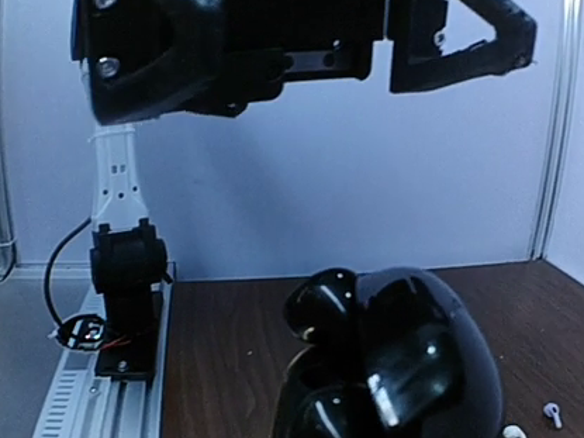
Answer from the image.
> Next, the distance between the open black charging case seen at (391, 403) and pixel (33, 190).
Just about 30.6 in.
> What's the depth of the open black charging case seen at (391, 403) in this frame?
2.7 in from the camera.
> closest to cam between pixel (579, 261) and pixel (514, 303)?
pixel (514, 303)
> From this vantage point, how far off is pixel (459, 252)?
Its depth is about 35.0 in.
> Guess how far pixel (531, 204) is from the lens.
About 35.0 in from the camera.
> What distance is pixel (78, 238) from the camera at?
I'd say 29.1 in.
> i need the depth for pixel (515, 116)
Somewhere near 32.2 in.
> Give the depth of pixel (33, 190) relative to the camera.
About 27.8 in.
